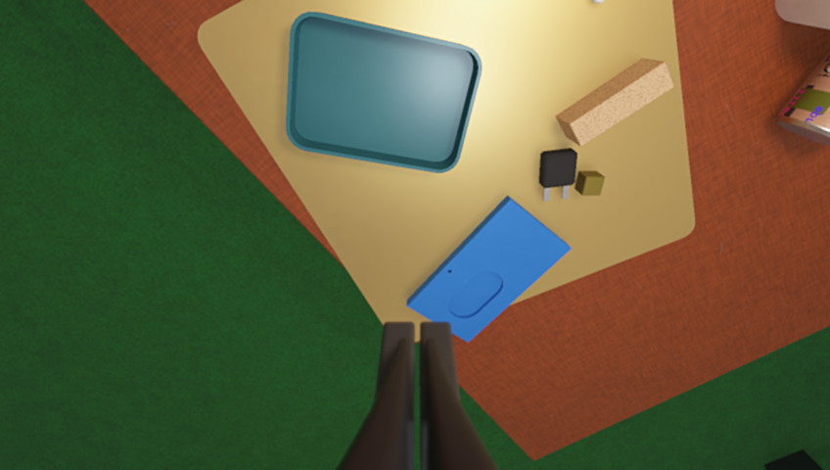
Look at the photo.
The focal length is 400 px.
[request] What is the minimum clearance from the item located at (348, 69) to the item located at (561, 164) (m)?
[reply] 0.09
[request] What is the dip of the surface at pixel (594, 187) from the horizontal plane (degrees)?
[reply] 0
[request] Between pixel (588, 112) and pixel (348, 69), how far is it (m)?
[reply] 0.24
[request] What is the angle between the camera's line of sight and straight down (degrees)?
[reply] 29
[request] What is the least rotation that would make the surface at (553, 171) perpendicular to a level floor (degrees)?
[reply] 90
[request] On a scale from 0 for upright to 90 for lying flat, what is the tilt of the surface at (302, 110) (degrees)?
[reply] 90
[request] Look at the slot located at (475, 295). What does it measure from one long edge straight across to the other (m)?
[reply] 0.05
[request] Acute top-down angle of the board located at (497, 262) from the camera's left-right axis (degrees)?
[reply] 51
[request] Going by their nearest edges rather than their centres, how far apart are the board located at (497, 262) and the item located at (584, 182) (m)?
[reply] 0.05
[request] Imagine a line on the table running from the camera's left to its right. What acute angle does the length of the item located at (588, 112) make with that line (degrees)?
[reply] 35
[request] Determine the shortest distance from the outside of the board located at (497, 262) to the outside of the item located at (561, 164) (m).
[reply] 0.02
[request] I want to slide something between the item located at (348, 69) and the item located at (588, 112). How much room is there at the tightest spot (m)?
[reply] 0.10
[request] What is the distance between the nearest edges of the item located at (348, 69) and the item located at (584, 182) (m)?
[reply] 0.15
